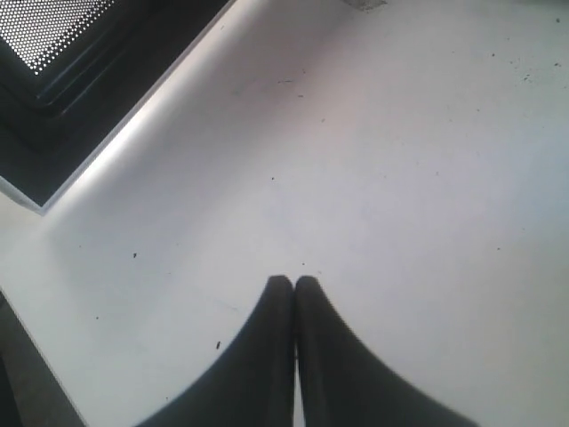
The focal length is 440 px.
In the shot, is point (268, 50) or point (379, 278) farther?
point (268, 50)

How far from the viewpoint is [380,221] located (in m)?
0.254

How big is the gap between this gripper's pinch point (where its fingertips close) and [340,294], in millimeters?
118

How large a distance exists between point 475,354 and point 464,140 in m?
0.131

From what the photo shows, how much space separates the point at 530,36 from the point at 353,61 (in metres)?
0.123

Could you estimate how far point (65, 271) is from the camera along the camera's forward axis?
297 mm

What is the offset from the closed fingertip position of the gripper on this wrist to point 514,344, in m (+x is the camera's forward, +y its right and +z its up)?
(0.077, 0.101, -0.033)

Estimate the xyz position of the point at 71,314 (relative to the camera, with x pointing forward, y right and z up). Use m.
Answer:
(0.274, -0.131, -0.074)

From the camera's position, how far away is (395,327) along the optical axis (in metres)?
0.215

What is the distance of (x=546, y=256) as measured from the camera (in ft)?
0.710

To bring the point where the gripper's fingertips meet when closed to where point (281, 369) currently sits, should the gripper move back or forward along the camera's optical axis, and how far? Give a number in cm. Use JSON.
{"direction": "back", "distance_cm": 4.6}

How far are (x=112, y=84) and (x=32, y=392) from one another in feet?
0.720

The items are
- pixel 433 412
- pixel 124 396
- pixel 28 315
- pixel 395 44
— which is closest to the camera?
pixel 433 412

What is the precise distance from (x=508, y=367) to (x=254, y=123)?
0.740 ft

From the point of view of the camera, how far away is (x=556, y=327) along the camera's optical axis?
0.645 feet

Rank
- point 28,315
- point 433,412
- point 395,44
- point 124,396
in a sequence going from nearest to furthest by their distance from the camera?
point 433,412, point 124,396, point 28,315, point 395,44

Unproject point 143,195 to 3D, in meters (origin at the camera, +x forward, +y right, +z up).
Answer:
(0.320, -0.102, 0.000)

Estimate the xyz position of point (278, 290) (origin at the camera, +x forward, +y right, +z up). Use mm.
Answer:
(106, -1, -23)

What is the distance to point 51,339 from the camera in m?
0.268

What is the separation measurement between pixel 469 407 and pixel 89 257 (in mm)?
243

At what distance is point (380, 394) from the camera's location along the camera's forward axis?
0.067 meters

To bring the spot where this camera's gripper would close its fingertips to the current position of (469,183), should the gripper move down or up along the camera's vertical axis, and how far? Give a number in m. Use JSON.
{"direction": "up", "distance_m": 0.040}

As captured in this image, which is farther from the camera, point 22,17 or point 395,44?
point 395,44

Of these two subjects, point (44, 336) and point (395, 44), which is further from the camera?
point (395, 44)

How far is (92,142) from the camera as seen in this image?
1.107ft

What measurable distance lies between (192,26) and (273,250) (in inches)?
9.71

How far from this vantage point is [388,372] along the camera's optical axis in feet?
0.248
